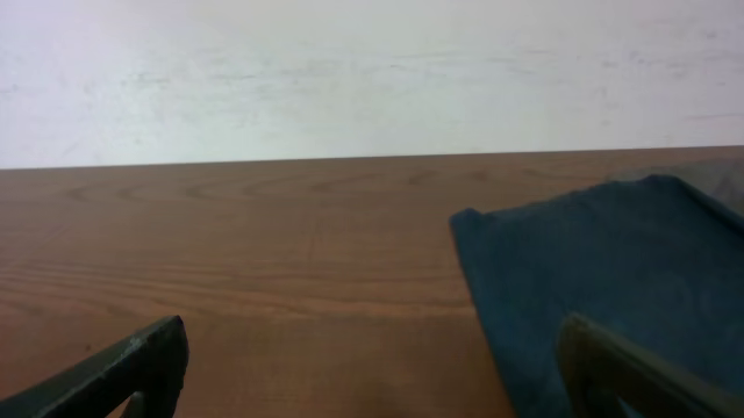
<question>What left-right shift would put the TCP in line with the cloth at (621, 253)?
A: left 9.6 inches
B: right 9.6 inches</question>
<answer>B: right 9.6 inches</answer>
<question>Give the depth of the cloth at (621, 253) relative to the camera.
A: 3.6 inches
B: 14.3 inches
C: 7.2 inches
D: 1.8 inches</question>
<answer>B: 14.3 inches</answer>
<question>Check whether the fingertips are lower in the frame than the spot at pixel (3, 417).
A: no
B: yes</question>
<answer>A: no</answer>
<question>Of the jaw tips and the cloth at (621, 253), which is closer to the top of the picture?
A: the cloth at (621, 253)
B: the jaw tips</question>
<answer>A: the cloth at (621, 253)</answer>
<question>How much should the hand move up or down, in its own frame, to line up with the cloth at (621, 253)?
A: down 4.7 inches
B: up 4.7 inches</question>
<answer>A: down 4.7 inches</answer>
